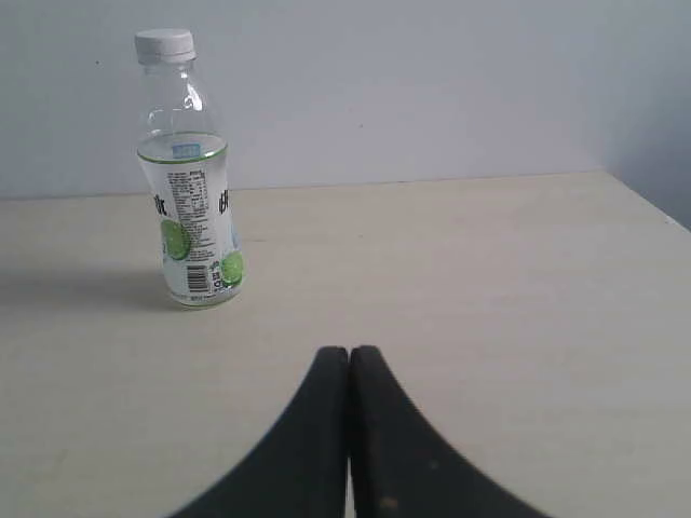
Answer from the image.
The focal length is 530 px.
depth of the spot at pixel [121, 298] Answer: It's about 48.7 cm away.
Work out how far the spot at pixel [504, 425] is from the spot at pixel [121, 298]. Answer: Somewhere around 34.2 cm.
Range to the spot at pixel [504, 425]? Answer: Around 35.6 cm.
